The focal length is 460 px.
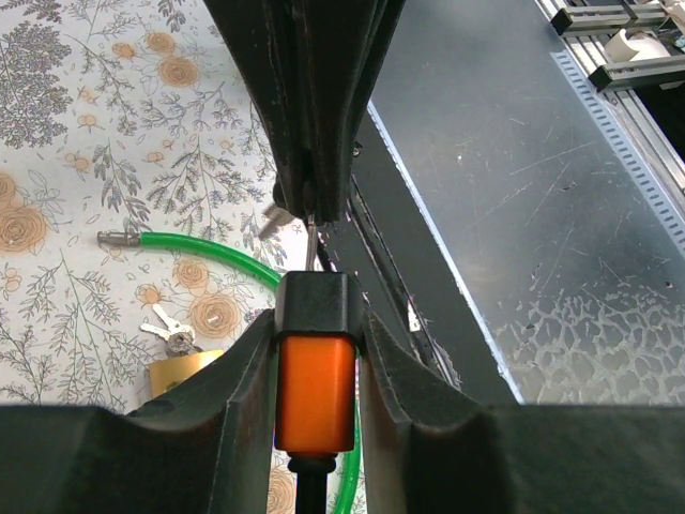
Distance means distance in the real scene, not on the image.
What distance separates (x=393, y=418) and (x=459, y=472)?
0.02 m

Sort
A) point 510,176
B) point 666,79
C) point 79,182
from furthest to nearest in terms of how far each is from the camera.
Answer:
point 666,79
point 510,176
point 79,182

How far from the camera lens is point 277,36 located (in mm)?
104

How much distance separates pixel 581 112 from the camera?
2.136 ft

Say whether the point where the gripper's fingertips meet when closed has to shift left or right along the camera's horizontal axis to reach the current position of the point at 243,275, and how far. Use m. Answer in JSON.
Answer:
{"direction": "left", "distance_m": 0.080}

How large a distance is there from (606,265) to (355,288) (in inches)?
20.78

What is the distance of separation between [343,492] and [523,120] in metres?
0.50

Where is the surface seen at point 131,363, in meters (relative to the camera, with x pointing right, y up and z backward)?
(-0.162, -0.082, -0.345)

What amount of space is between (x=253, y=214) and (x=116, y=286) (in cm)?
13.4

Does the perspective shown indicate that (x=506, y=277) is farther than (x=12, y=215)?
Yes

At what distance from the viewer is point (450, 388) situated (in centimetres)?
8.7

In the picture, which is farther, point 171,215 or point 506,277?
point 506,277

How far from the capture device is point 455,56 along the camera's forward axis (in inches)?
24.12

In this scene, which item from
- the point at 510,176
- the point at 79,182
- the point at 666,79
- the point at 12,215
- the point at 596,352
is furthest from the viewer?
the point at 666,79

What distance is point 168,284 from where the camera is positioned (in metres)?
0.38

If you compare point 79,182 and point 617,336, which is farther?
point 617,336

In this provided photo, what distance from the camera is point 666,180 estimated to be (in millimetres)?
655

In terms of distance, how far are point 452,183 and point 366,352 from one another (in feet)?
1.45

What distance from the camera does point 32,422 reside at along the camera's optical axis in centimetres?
3.2

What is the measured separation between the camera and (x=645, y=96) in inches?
29.99

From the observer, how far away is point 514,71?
640 mm

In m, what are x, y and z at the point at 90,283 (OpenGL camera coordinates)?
(-0.201, -0.021, -0.358)

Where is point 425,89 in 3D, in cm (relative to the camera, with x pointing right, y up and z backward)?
(10.1, 20.5, -56.9)

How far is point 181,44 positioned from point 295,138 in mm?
433

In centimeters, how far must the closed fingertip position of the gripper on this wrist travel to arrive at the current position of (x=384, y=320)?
28.6

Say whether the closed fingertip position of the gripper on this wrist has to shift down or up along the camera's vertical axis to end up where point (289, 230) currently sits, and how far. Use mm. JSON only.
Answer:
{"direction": "up", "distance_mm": 45}

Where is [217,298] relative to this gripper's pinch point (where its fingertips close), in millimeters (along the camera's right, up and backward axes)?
(-99, -15, -238)
